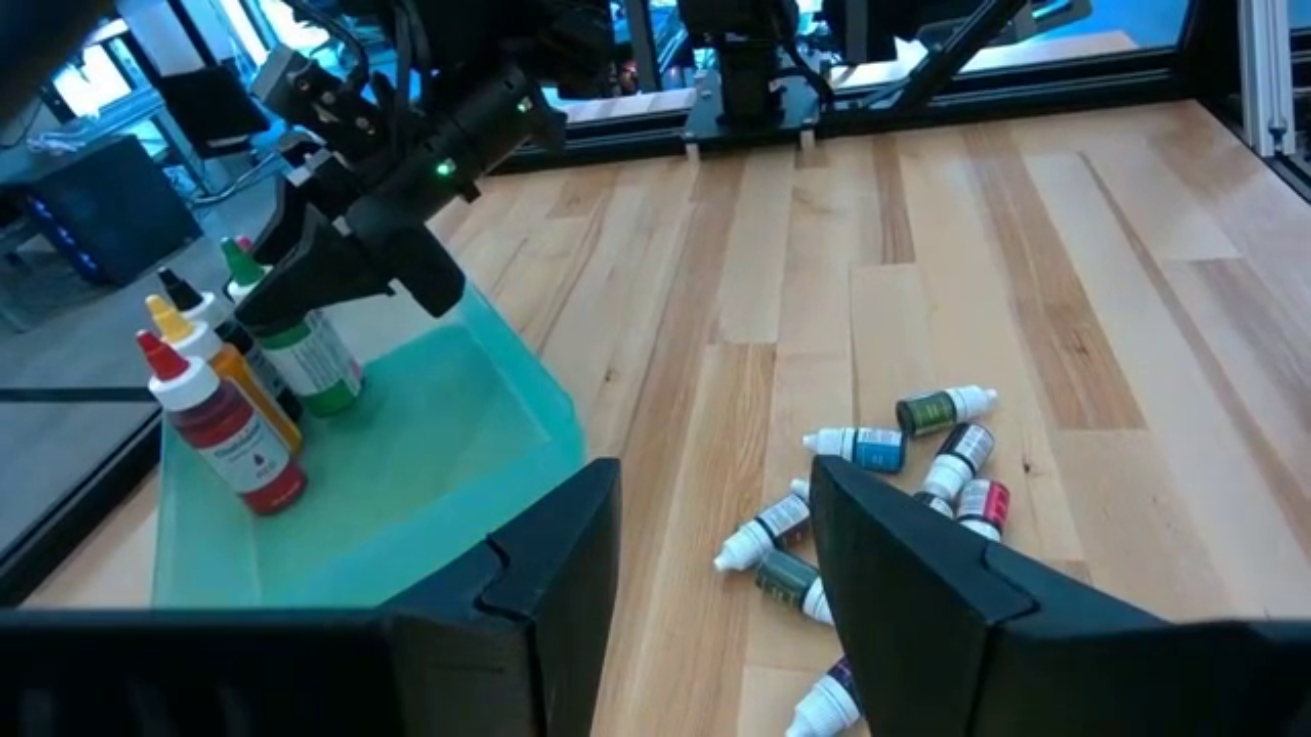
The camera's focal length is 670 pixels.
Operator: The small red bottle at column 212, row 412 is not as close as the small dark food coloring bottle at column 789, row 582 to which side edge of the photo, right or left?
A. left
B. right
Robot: B. right
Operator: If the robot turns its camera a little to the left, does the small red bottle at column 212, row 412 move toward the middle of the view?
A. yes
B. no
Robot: A. yes
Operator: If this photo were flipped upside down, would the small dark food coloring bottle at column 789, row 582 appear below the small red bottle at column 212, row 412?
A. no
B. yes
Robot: A. no
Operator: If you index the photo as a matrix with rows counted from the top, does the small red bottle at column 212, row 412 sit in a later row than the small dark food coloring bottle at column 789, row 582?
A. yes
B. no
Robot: B. no
